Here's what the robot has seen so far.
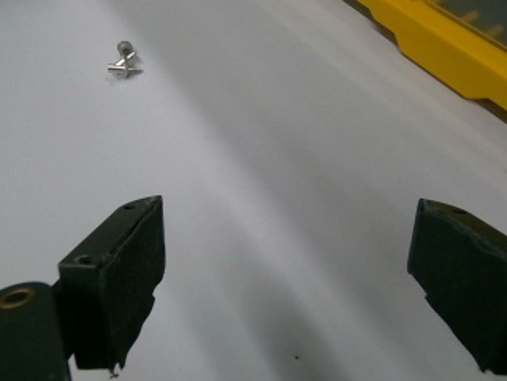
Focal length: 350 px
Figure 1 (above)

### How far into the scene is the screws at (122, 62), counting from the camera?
Its depth is about 21.6 centimeters.

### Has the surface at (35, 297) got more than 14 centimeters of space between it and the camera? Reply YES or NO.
NO

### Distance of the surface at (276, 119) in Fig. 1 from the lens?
It's 19.1 centimeters away.

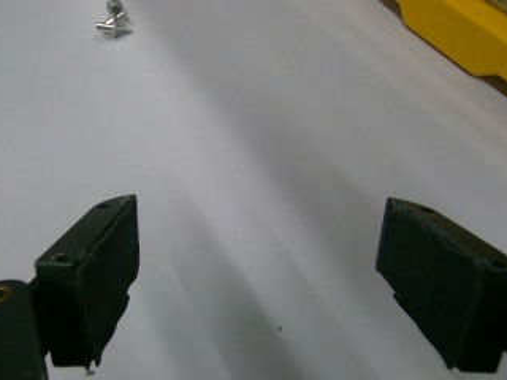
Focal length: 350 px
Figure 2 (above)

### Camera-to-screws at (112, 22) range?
It's 20.1 centimeters away.

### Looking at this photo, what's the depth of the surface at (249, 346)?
Roughly 12.9 centimeters.

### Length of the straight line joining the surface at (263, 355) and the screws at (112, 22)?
19.9 centimeters or so.

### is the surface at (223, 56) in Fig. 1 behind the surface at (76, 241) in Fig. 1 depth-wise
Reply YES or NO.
YES

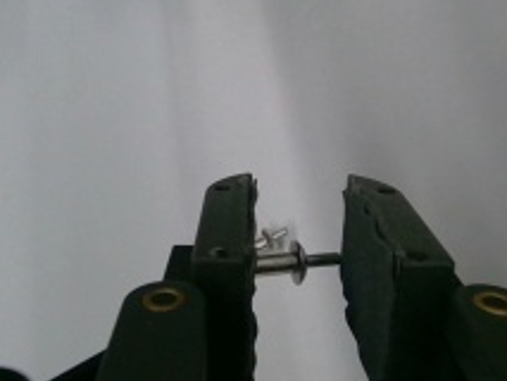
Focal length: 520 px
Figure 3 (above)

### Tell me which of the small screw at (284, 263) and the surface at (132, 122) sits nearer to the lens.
The small screw at (284, 263) is closer to the camera.

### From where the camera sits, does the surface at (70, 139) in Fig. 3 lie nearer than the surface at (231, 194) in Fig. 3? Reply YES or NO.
NO

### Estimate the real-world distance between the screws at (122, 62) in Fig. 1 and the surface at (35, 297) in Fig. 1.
About 18.8 centimeters apart.

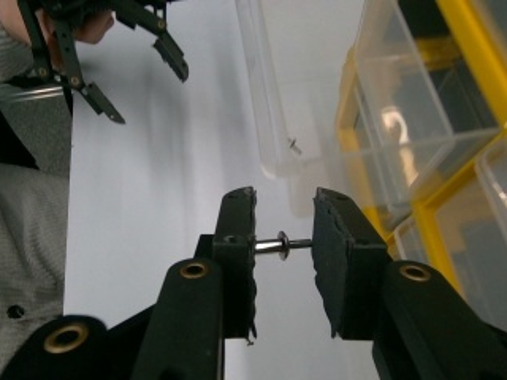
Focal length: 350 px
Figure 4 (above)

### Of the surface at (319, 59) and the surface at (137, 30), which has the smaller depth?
The surface at (319, 59) sits closer.

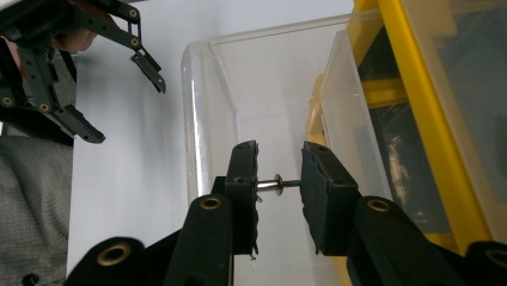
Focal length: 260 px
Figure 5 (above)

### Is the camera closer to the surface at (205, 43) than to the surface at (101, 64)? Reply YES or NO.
YES

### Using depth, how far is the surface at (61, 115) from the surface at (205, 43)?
About 16.1 centimeters, straight-line.

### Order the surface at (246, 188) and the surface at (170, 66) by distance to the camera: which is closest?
It looks like the surface at (246, 188) is nearer.

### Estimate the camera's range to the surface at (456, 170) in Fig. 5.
About 8.6 centimeters from the camera.

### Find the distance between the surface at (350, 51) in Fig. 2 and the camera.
Estimated at 19.5 centimeters.

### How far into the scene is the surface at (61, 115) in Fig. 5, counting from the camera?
20.9 centimeters.

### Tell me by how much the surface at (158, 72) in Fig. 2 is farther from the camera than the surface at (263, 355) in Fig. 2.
Around 6.2 centimeters, I think.

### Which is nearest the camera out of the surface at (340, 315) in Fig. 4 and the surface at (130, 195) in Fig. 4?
Looks like the surface at (340, 315) in Fig. 4.

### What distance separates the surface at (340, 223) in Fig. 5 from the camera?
Somewhere near 7.6 centimeters.

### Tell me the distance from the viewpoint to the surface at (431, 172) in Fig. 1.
Looks like 17.2 centimeters.

